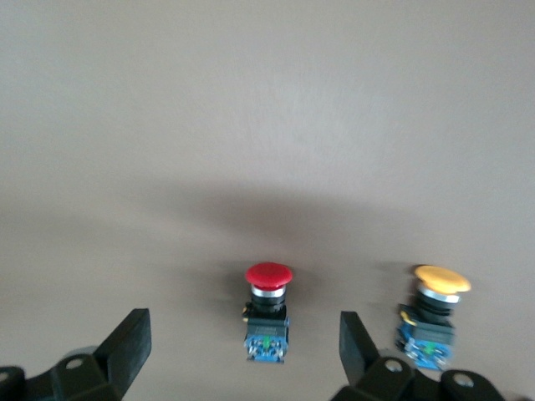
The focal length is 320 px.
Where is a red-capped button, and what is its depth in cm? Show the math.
Location: (268, 276)
Edges: (245, 276), (292, 276)
Span in pixels = 292 - 245 = 47 px
Real span ≈ 3.9 cm
Distance = focal length × real span / span in pixels = 320 × 3.9 / 47 = 26.6 cm
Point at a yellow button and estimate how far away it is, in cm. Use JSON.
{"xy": [440, 280], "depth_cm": 25.6}
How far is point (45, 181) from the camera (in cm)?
29.2
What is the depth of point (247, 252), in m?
0.289
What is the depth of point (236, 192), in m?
0.283
